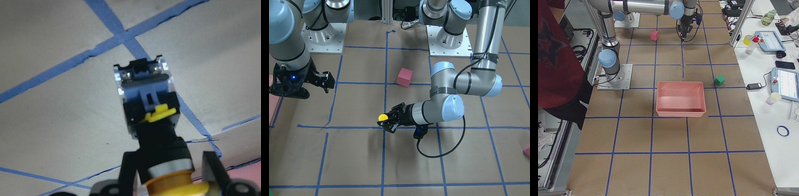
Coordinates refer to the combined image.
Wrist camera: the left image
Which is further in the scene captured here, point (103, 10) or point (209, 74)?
point (209, 74)

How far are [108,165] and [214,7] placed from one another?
0.30 m

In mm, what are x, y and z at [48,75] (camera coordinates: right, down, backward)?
(-63, -17, -215)

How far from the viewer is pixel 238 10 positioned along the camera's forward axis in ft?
0.61

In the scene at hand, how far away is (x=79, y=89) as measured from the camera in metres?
0.24

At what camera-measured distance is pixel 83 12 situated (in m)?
0.17

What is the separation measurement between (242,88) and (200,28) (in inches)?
4.65

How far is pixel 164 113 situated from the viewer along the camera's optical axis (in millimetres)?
138

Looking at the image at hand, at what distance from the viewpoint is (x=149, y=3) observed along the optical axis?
0.563 feet

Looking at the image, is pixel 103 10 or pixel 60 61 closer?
pixel 103 10

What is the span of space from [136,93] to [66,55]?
0.260 feet

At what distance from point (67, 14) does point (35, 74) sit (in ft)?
0.21

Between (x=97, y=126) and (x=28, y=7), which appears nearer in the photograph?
(x=28, y=7)

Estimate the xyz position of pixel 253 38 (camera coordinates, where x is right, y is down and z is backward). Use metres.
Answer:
(0.101, -0.049, -0.217)

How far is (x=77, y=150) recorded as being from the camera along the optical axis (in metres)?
0.35

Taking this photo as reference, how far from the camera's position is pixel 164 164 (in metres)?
0.13

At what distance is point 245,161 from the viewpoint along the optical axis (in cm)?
55.4
